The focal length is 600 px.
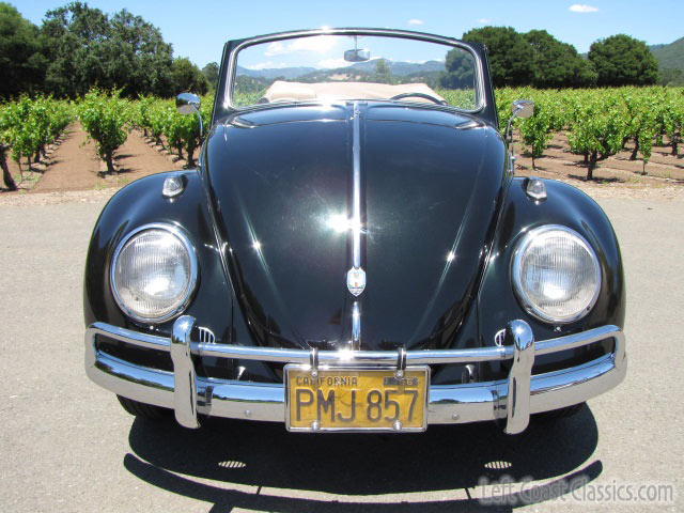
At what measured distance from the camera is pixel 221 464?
225 cm

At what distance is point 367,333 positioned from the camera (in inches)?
74.3

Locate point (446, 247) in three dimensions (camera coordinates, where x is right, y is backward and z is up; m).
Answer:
(0.36, -2.08, 0.03)

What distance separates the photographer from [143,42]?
243ft

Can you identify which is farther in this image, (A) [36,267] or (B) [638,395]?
(A) [36,267]

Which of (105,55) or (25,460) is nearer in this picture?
(25,460)

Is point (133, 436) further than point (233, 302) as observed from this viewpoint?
Yes

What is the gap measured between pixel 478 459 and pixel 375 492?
0.46 m

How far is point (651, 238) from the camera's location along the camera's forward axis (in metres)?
6.31

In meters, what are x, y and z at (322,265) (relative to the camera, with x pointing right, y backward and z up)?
(-0.07, -2.01, -0.03)

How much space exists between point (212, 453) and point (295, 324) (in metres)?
0.76

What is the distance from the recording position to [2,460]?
2248 mm

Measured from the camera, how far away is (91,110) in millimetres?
14344

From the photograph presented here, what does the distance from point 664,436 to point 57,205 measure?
26.6ft

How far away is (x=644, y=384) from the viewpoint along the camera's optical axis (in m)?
2.96

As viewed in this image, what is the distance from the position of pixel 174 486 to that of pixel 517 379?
1.24 m

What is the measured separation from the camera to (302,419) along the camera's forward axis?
5.75 ft

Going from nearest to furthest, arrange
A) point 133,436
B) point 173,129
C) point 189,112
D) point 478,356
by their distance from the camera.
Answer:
point 478,356 → point 133,436 → point 189,112 → point 173,129

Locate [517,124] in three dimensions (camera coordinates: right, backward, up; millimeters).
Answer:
(4852, -16641, 3643)

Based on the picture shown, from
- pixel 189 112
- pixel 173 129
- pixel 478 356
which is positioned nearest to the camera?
pixel 478 356

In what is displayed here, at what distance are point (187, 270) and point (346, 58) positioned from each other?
7.51ft

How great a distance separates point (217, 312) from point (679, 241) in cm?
577

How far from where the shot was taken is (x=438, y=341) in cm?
194
